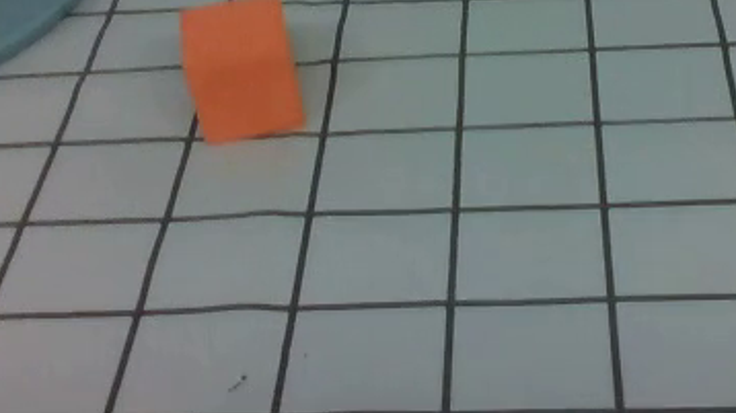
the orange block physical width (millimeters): 35
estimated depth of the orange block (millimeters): 423
